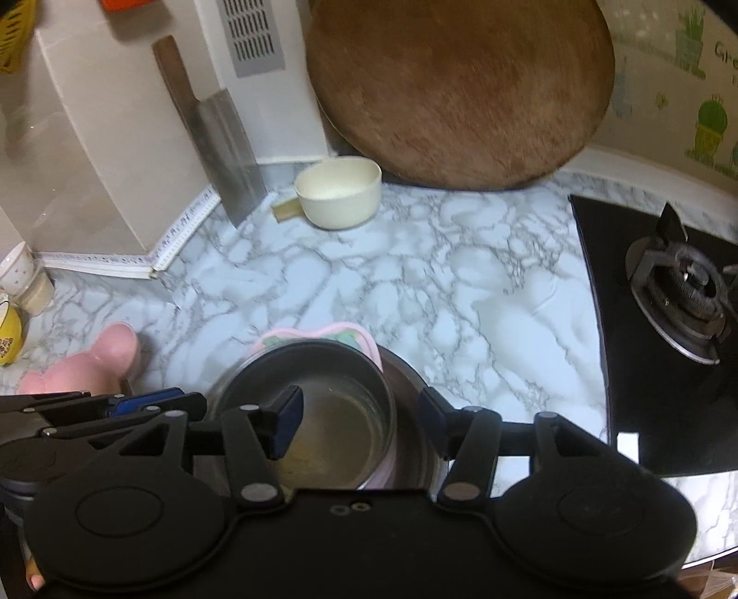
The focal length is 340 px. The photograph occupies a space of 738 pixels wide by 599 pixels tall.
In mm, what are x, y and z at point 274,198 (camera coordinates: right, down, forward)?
(-140, -181, 510)

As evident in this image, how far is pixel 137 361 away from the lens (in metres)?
0.288

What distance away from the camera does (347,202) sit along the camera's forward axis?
0.386 meters

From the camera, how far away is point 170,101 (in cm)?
31.4

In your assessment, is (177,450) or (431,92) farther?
(431,92)

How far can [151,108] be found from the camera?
290mm

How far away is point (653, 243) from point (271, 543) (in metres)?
0.531

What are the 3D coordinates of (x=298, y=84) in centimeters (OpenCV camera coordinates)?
(-8.5, -30.2, 37.4)

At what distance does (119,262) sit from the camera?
1.235 feet

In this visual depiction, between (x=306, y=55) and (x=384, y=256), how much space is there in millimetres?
269

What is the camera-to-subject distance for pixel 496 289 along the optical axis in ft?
1.127

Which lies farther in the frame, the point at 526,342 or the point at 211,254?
the point at 211,254

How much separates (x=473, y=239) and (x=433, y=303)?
0.113 m

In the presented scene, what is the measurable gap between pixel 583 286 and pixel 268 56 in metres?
0.485

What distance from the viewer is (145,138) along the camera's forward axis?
0.299m

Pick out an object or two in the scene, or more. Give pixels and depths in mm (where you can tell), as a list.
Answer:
- pink bear-shaped bowl (92, 368): 285 mm
- cream handled bowl (339, 191)
- cleaver (226, 138): 405 mm
- round wooden board (461, 92): 334 mm
- black gas hob (669, 285)
- pink flower-shaped plate (318, 332)

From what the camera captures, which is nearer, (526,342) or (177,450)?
(177,450)

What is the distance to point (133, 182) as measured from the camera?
0.303 m
